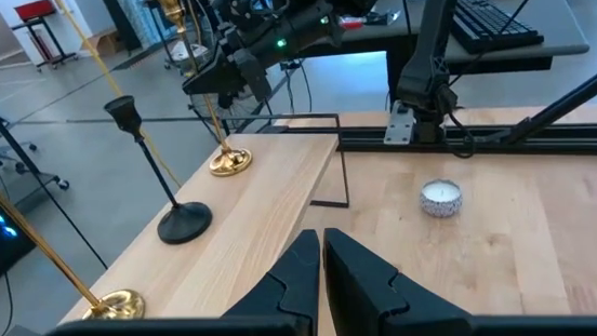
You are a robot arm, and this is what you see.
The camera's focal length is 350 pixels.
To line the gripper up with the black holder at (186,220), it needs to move 129 millimeters to the left.
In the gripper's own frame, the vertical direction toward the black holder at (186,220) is down.
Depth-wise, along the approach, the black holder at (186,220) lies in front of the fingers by 282 millimeters.
